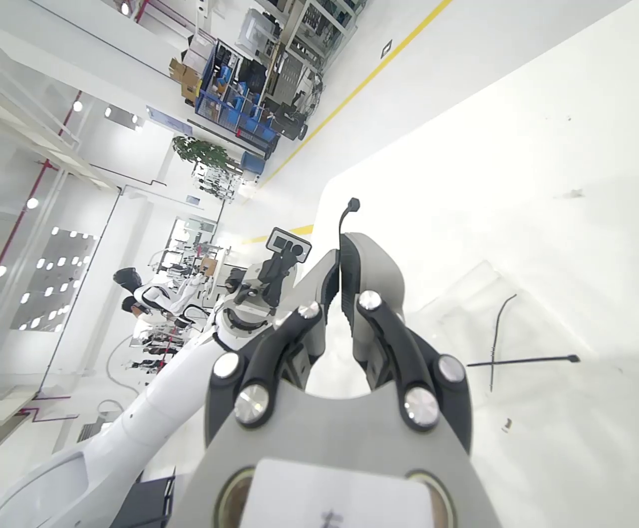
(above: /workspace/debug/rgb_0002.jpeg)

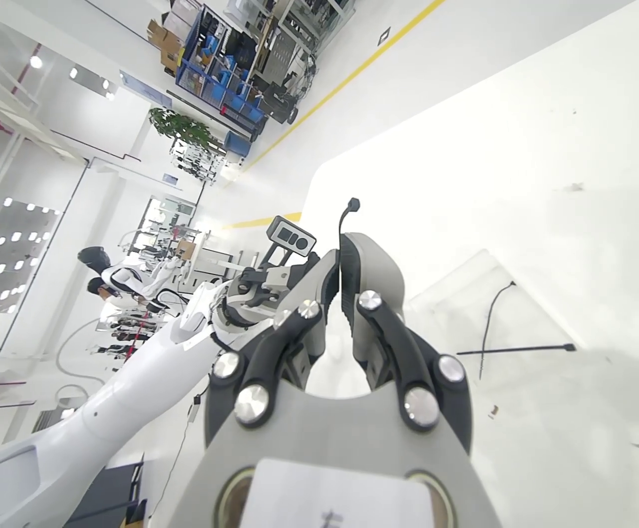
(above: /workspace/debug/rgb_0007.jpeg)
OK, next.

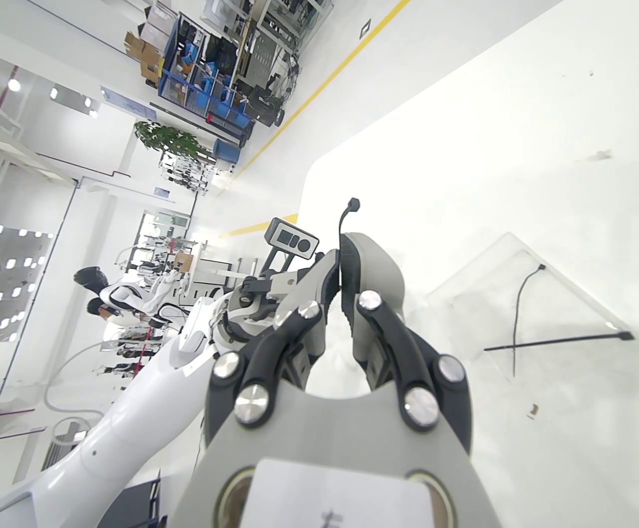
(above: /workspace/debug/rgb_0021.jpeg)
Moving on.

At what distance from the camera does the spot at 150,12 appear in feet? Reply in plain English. Roughly 11.4 ft.
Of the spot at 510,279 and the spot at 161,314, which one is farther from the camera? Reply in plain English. The spot at 161,314 lies farther out.
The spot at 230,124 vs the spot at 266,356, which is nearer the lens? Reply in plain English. The spot at 266,356, it seems.
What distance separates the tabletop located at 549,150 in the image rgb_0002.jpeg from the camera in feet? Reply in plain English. 0.7 ft from the camera.
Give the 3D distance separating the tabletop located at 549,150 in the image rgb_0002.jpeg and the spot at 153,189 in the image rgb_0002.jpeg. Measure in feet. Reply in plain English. 21.6 ft or so.
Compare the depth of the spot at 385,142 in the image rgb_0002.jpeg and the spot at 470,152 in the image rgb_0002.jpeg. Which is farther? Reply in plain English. My answer is the spot at 385,142 in the image rgb_0002.jpeg.
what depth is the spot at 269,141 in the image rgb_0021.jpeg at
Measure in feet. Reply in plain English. About 11.7 ft from the camera.
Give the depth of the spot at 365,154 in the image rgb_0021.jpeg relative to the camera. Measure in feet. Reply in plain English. I'd estimate 1.4 ft.
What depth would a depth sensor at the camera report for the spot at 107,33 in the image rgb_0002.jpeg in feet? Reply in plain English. I'd estimate 11.4 ft.
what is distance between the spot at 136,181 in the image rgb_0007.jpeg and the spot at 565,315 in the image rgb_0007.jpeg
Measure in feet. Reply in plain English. ~21.5 ft
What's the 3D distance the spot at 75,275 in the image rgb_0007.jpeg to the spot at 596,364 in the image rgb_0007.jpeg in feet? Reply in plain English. They're about 19.9 ft apart.
